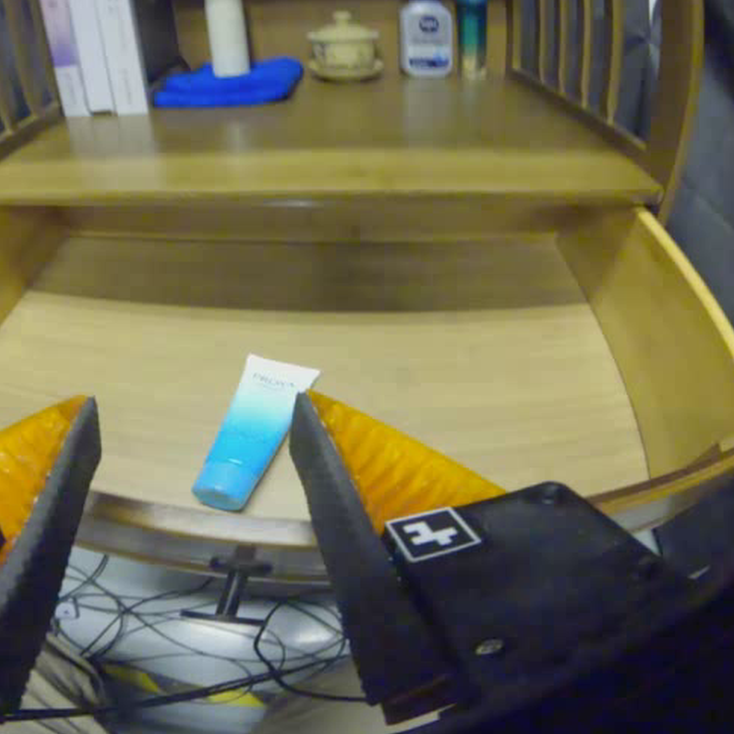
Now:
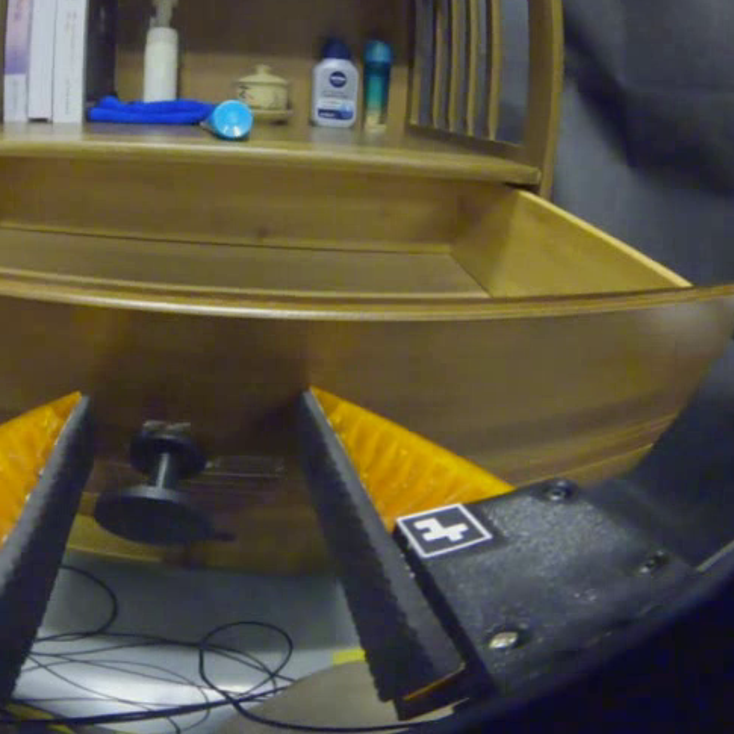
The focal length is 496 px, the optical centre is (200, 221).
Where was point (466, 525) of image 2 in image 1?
on the gripper
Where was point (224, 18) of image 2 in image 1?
out of view
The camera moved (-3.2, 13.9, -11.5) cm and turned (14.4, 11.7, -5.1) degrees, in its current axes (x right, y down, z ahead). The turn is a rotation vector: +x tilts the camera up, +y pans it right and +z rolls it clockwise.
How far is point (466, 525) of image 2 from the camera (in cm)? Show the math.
Match in image 1: it moves with the camera, so can't triangulate
Depth: about 6.1 cm
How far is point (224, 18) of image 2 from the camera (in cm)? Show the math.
Match in image 1: out of view, so can't triangulate
Depth: about 70.0 cm
